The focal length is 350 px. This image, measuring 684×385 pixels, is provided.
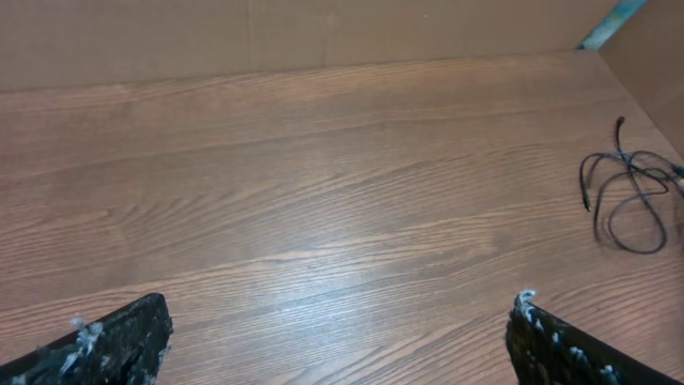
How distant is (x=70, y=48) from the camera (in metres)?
0.55

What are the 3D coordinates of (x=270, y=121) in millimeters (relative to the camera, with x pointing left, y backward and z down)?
(133, -640, -132)

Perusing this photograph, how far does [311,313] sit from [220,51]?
0.48m

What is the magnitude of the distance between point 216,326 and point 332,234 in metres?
0.21

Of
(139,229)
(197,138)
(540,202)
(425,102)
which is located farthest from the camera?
(425,102)

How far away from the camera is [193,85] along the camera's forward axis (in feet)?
2.14

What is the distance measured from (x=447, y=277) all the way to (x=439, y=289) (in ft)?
0.08

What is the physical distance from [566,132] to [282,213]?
0.63 m

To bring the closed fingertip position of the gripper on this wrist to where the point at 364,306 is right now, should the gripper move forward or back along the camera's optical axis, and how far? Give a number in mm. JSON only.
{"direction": "forward", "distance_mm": 418}

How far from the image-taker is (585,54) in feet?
2.92

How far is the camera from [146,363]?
86mm

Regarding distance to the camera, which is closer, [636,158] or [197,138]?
[197,138]

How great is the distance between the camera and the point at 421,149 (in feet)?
2.18

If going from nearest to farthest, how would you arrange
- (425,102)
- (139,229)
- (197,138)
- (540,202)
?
(139,229) → (197,138) → (540,202) → (425,102)

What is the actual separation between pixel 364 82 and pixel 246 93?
241 millimetres

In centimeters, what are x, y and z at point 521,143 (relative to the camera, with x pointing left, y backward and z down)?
(-36.5, -71.0, -10.1)

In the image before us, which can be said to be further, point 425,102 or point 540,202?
point 425,102

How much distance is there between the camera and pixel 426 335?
19.98 inches

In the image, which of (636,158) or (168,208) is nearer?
(168,208)

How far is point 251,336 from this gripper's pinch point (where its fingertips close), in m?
0.43

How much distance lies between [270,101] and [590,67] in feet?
2.63

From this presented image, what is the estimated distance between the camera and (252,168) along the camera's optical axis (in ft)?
1.94

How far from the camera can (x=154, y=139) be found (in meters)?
0.59

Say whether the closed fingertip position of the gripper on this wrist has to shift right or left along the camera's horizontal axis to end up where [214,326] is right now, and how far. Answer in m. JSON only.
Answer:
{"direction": "left", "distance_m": 0.174}

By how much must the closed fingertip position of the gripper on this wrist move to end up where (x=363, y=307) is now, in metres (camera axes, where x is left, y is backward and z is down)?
(-0.031, -0.417, 0.135)

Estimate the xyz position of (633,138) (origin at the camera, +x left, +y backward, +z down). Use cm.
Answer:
(-65.1, -77.1, -12.2)

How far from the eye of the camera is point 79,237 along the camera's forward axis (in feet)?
1.62
